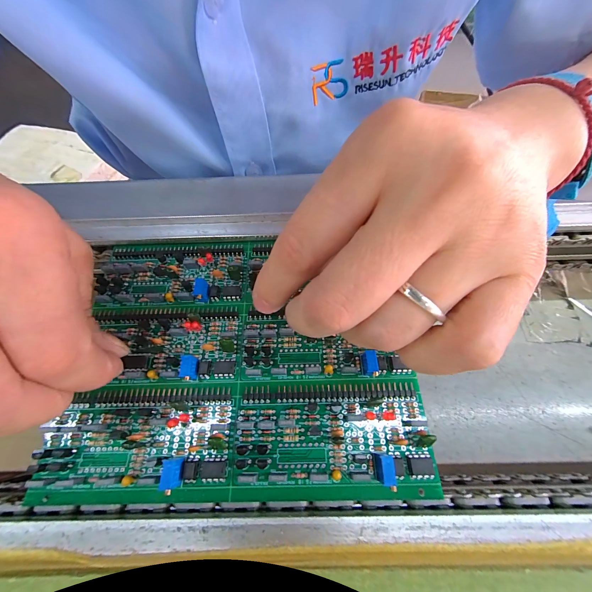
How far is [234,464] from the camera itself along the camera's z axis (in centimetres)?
10.7

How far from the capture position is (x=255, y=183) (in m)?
0.167

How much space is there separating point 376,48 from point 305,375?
175mm

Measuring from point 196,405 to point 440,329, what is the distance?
104 mm

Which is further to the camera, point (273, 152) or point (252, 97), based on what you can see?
point (273, 152)

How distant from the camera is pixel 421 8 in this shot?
0.404ft

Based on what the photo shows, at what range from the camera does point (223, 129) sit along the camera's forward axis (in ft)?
0.496

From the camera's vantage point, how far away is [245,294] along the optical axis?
0.142m

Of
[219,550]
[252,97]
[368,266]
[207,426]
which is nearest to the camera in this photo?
[368,266]

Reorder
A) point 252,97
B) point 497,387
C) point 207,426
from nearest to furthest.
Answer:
point 207,426
point 252,97
point 497,387

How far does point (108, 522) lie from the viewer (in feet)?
0.313

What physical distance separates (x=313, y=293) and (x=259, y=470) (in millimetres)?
82

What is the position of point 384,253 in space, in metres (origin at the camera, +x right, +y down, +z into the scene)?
(0.022, -0.011, 0.064)

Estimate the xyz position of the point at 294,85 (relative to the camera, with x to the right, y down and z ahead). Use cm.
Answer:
(-0.1, -11.9, 14.6)

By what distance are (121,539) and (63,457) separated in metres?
0.043

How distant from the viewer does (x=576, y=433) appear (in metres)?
0.200

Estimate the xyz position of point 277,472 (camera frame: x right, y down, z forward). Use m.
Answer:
(-0.008, 0.072, 0.105)

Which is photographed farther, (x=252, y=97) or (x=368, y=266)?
(x=252, y=97)

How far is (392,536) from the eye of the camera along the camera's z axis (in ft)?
0.300

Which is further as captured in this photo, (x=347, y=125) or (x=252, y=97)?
(x=347, y=125)

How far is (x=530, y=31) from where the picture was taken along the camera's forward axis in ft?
0.495

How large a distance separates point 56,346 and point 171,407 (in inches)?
2.16

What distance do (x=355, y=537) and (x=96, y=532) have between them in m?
0.094
